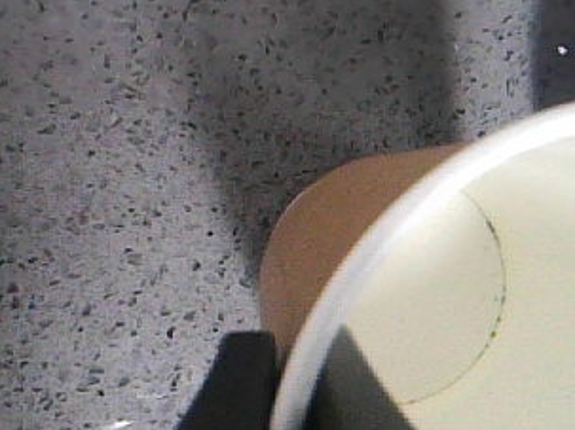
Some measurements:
How much distance separates the camera from pixel [517, 252] in metres?
0.205 metres
Hey, which is nearer the camera, pixel [10, 188] or pixel [574, 360]?
pixel [574, 360]
camera-to-pixel [150, 25] minus camera-to-pixel [388, 201] in metres?
0.099 metres
what is distance between pixel [405, 184] and pixel [150, 25]
In metres, please.
0.120 metres
